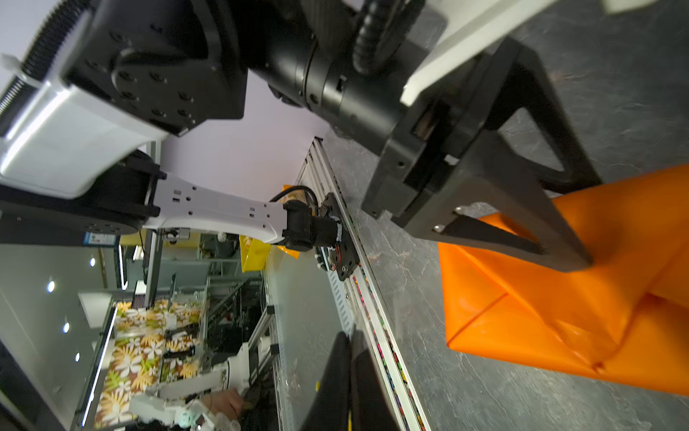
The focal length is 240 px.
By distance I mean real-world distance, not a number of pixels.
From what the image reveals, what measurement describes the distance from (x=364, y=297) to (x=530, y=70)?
1.309ft

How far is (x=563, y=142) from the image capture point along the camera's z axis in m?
0.127

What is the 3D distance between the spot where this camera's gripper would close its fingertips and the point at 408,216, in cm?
6.4

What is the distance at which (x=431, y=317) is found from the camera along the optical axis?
323 millimetres

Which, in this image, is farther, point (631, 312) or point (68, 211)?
point (68, 211)

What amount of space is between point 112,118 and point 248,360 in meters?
1.044

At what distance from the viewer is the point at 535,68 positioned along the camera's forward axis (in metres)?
0.117

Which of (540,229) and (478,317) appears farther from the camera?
(478,317)

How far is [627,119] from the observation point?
19.5 cm

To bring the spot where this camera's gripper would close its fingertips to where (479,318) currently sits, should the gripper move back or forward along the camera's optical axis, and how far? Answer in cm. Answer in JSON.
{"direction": "forward", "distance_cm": 5.0}

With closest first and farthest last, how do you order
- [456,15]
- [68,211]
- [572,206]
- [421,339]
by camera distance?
[456,15] < [572,206] < [68,211] < [421,339]

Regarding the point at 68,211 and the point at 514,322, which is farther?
the point at 68,211

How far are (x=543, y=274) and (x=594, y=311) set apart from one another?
23mm

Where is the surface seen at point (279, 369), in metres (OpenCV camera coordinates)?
(-0.210, 0.463, 0.736)

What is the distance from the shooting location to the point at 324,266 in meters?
0.579

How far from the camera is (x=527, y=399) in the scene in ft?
0.745

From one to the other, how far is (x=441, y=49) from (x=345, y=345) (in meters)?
0.103

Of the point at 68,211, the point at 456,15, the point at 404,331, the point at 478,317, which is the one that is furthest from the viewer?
the point at 404,331

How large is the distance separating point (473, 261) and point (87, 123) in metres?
0.256

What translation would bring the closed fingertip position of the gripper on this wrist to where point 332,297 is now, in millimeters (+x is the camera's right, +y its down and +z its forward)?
(-33, 136, 440)

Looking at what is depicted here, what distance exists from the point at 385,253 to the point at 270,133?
482 millimetres

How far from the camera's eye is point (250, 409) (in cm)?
85.8

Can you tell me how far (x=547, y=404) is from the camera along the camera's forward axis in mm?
214

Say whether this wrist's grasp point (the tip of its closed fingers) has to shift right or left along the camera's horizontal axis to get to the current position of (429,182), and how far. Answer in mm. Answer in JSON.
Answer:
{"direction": "right", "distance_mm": 37}

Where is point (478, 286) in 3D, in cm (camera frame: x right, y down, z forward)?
(8.0, 4.6, 14.9)

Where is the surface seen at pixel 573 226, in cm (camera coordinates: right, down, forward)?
(10.7, 0.9, 11.5)

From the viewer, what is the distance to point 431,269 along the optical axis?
332mm
